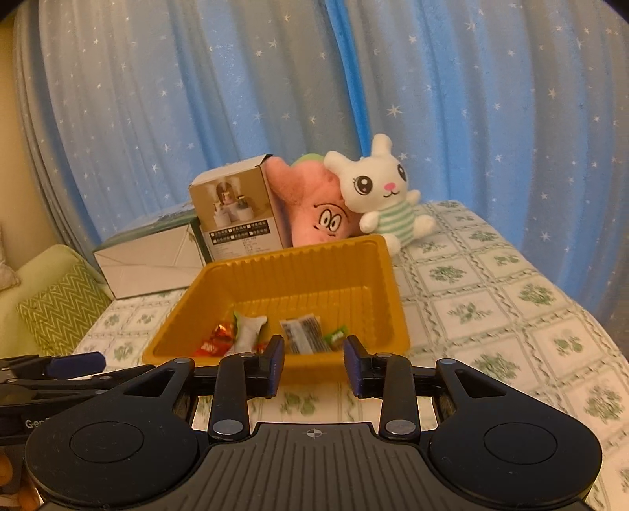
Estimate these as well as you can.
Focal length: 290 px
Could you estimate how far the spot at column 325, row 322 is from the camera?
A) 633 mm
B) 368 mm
B) 368 mm

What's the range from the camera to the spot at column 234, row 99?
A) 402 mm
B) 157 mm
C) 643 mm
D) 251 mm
C) 643 mm

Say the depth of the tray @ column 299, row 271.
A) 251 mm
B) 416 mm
B) 416 mm

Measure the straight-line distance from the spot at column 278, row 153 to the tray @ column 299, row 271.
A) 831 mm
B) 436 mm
B) 436 mm

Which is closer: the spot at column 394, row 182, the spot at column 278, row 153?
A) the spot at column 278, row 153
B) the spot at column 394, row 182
B) the spot at column 394, row 182

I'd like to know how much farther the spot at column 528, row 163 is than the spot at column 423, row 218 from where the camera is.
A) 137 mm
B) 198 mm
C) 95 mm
C) 95 mm

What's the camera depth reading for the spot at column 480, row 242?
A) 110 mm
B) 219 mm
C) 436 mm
C) 436 mm

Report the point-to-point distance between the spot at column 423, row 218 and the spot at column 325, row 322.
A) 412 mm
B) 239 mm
B) 239 mm

